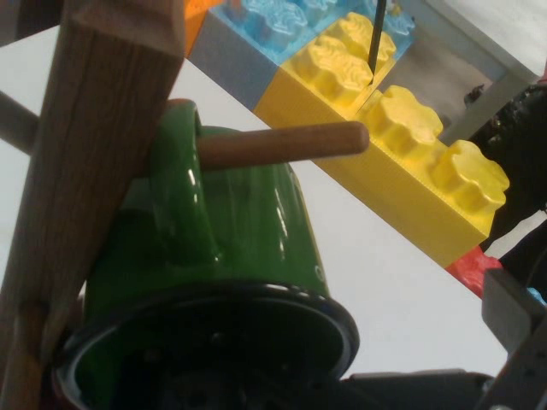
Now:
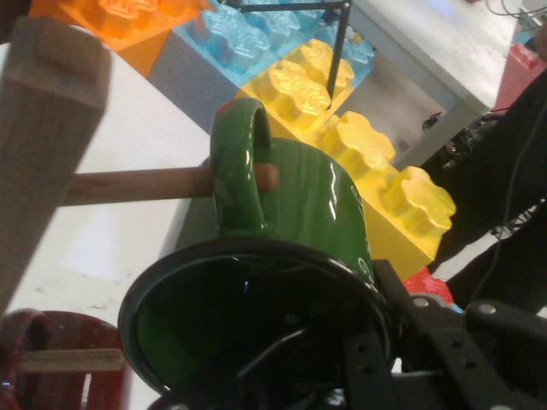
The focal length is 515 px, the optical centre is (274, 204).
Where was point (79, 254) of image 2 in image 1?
hidden
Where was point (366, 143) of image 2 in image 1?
[412, 117]
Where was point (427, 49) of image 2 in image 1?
[471, 17]
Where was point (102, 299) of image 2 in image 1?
hidden
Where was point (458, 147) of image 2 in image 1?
[503, 120]
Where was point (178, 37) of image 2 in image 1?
[214, 17]
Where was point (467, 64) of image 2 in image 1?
[513, 31]
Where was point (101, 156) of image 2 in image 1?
hidden
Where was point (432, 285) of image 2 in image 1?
[485, 263]
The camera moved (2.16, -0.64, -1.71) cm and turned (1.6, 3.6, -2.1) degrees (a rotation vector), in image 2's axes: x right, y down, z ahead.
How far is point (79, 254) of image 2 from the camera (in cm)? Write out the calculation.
In image 1: hidden, so can't triangulate
Estimated depth ≈ 44.2 cm
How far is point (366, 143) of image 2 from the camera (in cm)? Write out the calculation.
In image 1: (412, 117)
Lens distortion: small
Corrected for the turn = (412, 117) rotated by (-1.6, -3.6, 2.1) degrees = (380, 137)
Parallax in x = 380 - 366 = 14 px
Pixels from centre = 380 - 274 = 106 px
Depth = (focal length * move right - pixels from centre * move ahead) / parallax = (515 * 2.16 - 106 * (-1.71)) / 14 = (1112.4 - (-181.26)) / 14 = 1293.66 / 14 = 92.4 cm
